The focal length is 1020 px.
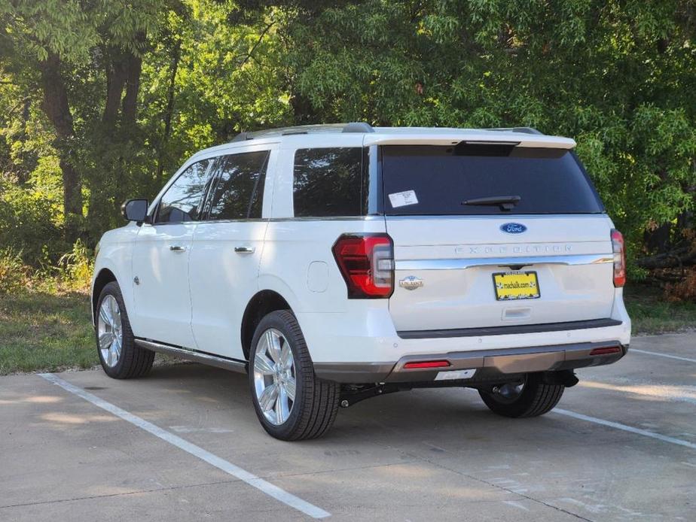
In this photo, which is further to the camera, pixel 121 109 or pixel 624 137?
pixel 121 109

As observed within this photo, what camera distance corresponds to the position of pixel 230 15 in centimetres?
1895

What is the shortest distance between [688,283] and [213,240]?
9.65 meters

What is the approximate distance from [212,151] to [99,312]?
2226mm

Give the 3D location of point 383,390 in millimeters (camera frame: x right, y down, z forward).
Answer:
(216, 783, 6168)

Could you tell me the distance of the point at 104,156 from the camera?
19.3 m

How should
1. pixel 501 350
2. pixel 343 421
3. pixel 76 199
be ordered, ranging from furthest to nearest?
pixel 76 199, pixel 343 421, pixel 501 350

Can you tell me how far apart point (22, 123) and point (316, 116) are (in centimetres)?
792

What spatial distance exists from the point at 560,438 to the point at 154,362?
4.38 m

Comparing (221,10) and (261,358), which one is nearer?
(261,358)

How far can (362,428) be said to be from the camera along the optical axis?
6.92 meters

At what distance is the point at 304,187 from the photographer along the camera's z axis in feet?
21.0

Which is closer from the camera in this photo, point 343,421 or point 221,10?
point 343,421

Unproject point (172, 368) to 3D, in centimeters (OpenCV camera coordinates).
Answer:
(-162, 99, 944)

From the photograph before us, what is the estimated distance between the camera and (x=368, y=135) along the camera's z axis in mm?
6035

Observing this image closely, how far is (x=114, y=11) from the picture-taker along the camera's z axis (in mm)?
14820

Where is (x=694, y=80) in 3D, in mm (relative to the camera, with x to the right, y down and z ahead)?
(4758, -2490, 14062)

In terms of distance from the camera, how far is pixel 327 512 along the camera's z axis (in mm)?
4949

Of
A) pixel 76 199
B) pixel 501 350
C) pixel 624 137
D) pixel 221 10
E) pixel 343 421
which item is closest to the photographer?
pixel 501 350

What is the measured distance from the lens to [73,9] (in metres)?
14.0

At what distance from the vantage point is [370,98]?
579 inches

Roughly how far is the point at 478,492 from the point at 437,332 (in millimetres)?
945

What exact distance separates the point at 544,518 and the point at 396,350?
128cm
